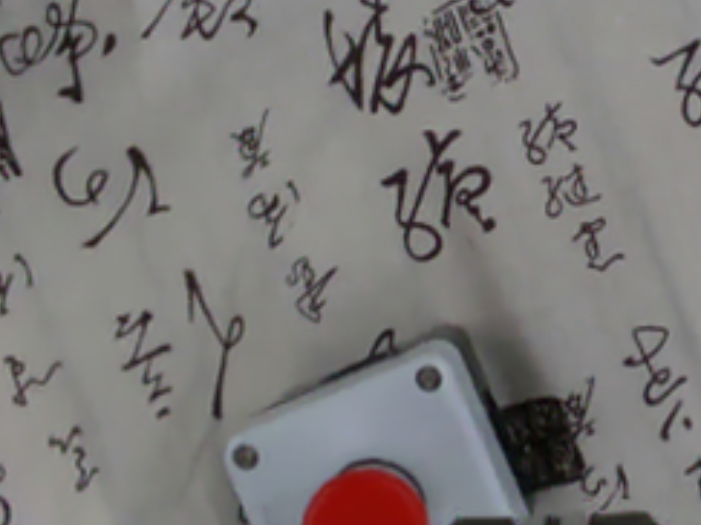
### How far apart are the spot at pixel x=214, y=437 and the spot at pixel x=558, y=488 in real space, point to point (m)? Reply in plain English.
Around 0.119 m.

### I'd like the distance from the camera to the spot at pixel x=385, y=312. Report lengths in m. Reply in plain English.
0.451 m, roughly.

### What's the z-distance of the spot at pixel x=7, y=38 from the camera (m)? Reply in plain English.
The spot at pixel x=7, y=38 sits about 0.467 m away.

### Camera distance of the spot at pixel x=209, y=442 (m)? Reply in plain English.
0.466 m or so.

